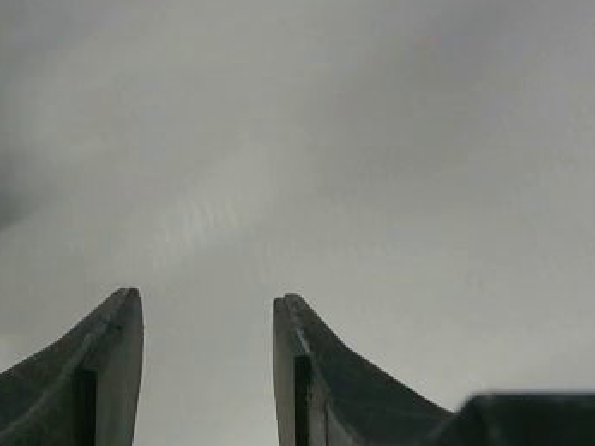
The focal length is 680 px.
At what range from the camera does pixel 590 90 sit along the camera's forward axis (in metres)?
0.314

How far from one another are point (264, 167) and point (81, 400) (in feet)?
0.777

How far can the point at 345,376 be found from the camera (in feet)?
0.308

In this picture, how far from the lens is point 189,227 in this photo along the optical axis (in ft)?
1.043

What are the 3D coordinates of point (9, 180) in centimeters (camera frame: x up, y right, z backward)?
(2.1, -14.6, -32.9)

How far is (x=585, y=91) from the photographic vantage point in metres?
0.314

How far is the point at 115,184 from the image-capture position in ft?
1.063

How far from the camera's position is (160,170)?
323 millimetres

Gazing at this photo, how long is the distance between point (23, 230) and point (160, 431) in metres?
0.119

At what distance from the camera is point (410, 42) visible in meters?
0.324

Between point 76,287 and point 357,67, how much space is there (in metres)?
0.171

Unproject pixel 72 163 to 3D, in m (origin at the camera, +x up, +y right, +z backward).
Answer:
(0.029, -0.112, -0.327)

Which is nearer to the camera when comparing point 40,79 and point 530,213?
point 530,213

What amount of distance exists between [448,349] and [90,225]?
17.6 centimetres

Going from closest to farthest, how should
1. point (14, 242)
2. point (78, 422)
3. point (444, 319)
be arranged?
1. point (78, 422)
2. point (444, 319)
3. point (14, 242)

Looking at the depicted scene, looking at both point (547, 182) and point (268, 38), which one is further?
point (268, 38)

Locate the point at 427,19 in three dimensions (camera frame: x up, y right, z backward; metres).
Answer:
(0.096, 0.061, -0.325)

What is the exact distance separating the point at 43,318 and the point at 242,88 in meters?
0.147

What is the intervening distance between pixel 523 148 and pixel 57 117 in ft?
0.736

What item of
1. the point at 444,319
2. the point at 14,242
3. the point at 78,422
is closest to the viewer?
the point at 78,422

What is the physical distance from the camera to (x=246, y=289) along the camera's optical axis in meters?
0.311

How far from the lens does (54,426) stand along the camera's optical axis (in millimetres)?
75

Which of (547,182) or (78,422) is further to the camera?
(547,182)
